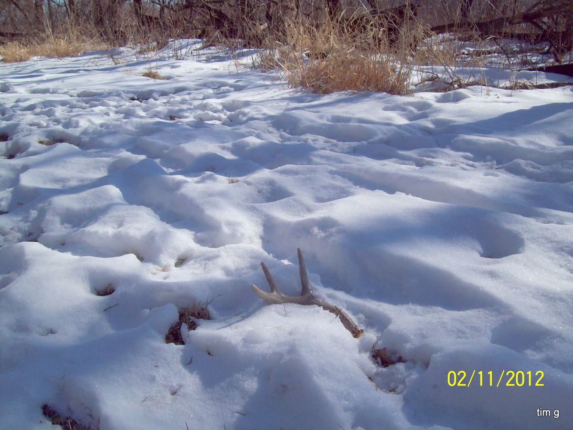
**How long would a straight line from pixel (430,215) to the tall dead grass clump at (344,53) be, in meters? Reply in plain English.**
The straight-line distance between pixel (430,215) and the tall dead grass clump at (344,53) is 2.66 m.

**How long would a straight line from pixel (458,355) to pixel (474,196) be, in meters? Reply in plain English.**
The straight-line distance between pixel (458,355) and pixel (474,196) is 0.98 m.

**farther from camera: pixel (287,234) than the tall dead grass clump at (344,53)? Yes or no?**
No.

